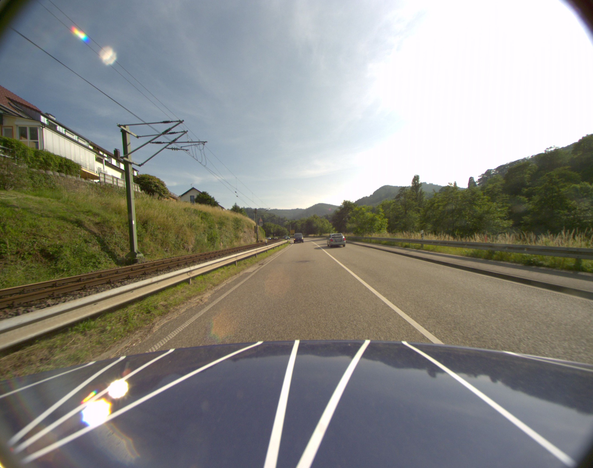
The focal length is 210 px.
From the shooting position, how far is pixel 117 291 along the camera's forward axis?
17.4 ft

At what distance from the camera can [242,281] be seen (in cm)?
788

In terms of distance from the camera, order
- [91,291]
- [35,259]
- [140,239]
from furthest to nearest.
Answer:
[140,239]
[35,259]
[91,291]

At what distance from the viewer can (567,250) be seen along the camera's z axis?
22.2ft

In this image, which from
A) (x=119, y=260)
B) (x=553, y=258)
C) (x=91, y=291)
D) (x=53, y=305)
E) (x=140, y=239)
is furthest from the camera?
(x=140, y=239)

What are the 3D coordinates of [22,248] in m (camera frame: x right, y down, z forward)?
(-10.52, 0.47, 7.95)

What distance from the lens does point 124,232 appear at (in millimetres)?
12540

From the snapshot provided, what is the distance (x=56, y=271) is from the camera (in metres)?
8.11

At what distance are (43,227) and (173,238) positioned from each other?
6997 mm

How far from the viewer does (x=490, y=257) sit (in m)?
8.66

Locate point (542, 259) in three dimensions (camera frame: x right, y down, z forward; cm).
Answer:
(824, 77, 700)

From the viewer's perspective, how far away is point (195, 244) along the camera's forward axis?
18.6 meters

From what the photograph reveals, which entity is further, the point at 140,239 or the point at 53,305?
the point at 140,239

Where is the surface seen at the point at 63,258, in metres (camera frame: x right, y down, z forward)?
(-9.72, 0.92, 8.63)

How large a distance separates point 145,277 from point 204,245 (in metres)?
13.6

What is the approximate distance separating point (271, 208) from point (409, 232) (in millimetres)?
31316

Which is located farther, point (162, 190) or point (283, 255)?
point (162, 190)

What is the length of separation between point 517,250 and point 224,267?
1083 centimetres

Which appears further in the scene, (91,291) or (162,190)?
(162,190)

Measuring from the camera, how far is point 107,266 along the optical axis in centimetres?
1042

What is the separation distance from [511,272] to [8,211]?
1984 cm

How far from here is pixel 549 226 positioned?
164 feet

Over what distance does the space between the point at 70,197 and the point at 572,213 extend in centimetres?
8504
